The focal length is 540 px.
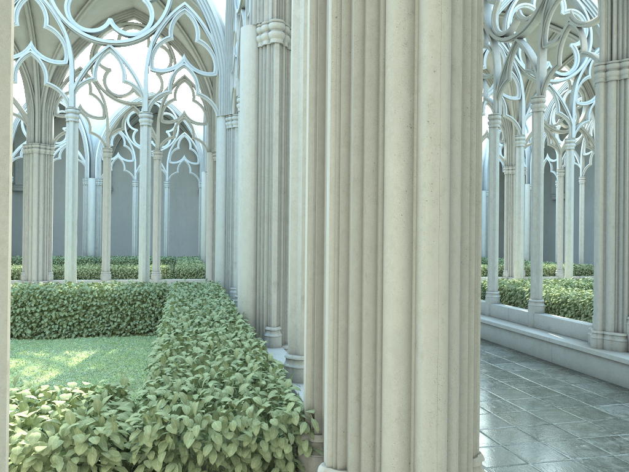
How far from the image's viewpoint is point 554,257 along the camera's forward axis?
90.1 ft

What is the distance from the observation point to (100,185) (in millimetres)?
22283

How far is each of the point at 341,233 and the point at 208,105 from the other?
44.5ft

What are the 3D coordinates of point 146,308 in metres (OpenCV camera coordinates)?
(-2.83, 1.22, 9.16)

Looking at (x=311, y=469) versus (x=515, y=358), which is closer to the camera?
(x=311, y=469)

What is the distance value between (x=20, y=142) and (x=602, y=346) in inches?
1003

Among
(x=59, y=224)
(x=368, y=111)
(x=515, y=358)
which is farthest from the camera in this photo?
(x=59, y=224)

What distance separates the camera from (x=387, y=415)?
7.03 ft

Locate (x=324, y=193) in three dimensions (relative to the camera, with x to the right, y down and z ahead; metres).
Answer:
(0.05, -0.21, 2.65)

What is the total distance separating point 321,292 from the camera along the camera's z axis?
2649 millimetres

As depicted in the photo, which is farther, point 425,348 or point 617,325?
point 617,325

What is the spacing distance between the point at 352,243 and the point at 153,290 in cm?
768

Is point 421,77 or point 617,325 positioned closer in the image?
point 421,77

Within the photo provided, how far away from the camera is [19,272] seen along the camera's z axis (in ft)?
46.7

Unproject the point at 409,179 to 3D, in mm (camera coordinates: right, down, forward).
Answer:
(371, -219, 2127)

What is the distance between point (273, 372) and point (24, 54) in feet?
29.3

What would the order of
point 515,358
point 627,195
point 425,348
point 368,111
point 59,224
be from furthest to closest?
point 59,224, point 515,358, point 627,195, point 368,111, point 425,348

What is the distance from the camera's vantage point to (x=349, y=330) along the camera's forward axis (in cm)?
223

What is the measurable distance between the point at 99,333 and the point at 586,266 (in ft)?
52.5

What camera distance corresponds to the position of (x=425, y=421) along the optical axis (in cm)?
206

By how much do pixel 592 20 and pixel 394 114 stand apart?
23.4ft

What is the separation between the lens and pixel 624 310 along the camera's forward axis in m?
6.93

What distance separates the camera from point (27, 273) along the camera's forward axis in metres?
13.8
